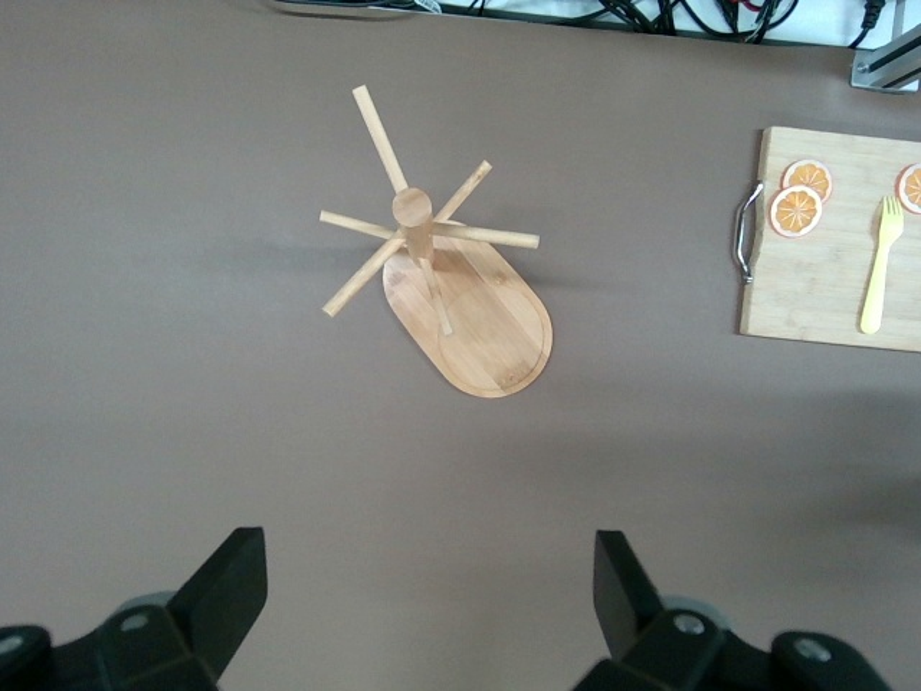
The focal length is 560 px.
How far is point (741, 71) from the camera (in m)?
0.637
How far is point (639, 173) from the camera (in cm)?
63.8
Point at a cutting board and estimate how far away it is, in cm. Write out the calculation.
Location: (803, 295)
Endpoints: (829, 342), (851, 135)
Apparent size = sqrt((851 - 829)^2 + (342 - 135)^2) = 208 px
True size ≈ 23.7 cm
Distance = focal length * true size / apparent size = 560 * 23.7 / 208 = 63.8 cm
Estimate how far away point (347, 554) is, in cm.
64.6
